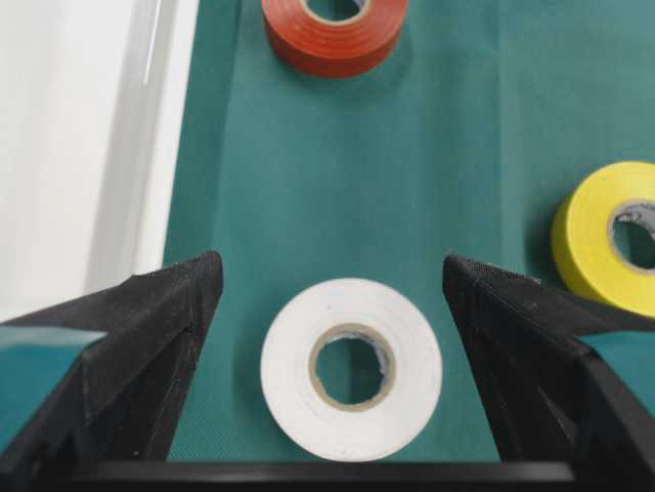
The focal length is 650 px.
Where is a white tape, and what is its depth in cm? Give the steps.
Location: (352, 308)
Opposite edges: (260, 370), (441, 370)
Size in the image = 441 - 260 = 181 px
Actual size ≈ 7.6 cm
Depth = focal length × actual size / size in the image = 650 × 7.6 / 181 = 27.3 cm
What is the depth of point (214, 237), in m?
0.306
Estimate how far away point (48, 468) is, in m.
0.086
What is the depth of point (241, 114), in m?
0.327
